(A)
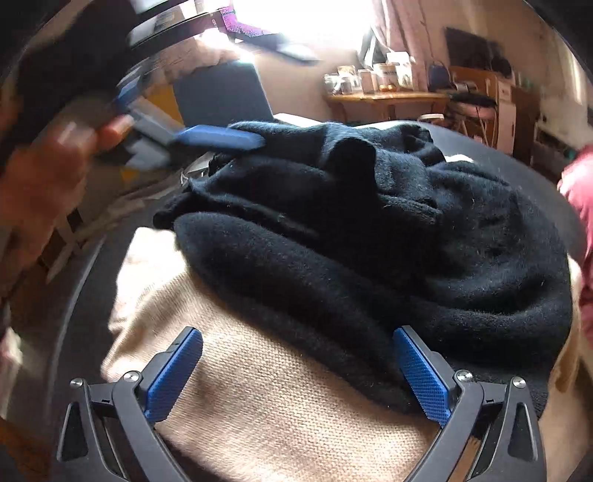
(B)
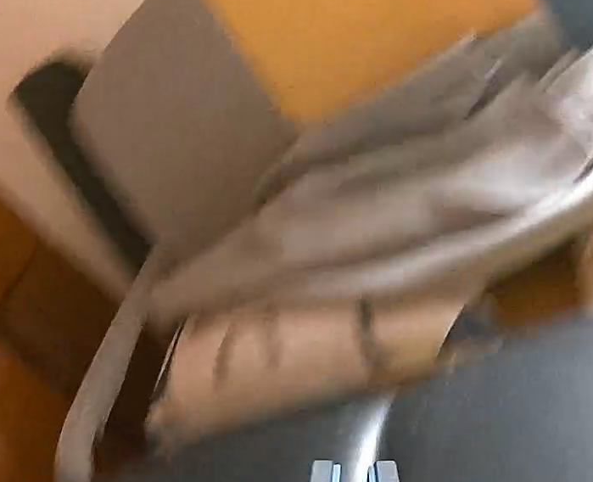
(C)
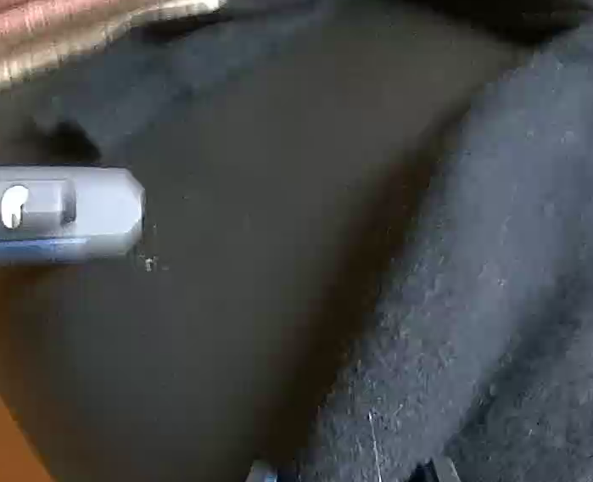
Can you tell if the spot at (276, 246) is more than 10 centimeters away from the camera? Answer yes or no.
Yes.
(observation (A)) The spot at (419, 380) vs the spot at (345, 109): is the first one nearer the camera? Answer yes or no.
Yes.
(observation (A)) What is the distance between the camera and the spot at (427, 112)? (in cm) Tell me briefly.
About 85.3 centimeters.
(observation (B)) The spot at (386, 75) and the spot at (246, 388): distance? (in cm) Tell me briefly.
They're about 44.3 centimeters apart.
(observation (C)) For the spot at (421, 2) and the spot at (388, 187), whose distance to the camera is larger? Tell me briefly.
Looks like the spot at (421, 2).
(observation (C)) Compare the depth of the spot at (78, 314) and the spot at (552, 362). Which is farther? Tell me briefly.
It's the spot at (78, 314).
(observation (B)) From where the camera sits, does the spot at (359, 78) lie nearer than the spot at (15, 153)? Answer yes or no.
Yes.
